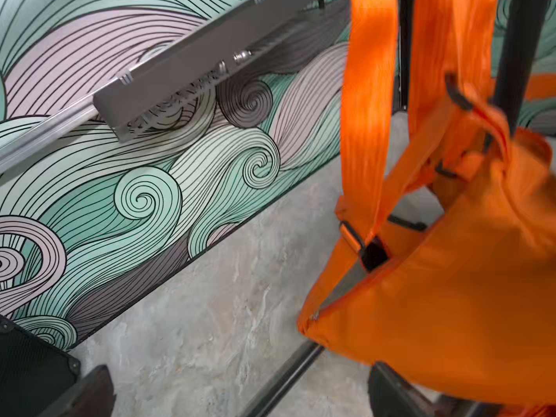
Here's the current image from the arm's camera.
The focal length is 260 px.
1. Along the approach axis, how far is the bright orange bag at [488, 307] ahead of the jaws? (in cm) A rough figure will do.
10
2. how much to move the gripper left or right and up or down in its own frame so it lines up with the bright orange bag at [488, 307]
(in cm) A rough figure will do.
right by 20; down by 7
